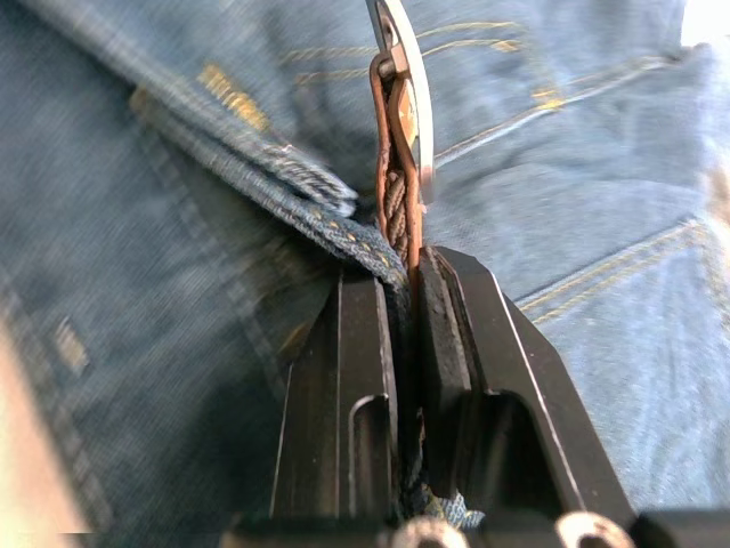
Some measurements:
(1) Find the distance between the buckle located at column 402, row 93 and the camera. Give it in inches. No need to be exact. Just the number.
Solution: 4
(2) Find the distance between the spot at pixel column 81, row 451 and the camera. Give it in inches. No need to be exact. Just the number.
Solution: 3
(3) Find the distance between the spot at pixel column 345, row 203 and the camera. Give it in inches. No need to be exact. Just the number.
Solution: 4
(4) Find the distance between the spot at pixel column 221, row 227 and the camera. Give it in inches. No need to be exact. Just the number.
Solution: 4
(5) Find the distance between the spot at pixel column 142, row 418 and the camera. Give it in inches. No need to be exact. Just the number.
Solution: 4
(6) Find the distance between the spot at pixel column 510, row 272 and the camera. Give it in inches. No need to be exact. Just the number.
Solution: 5
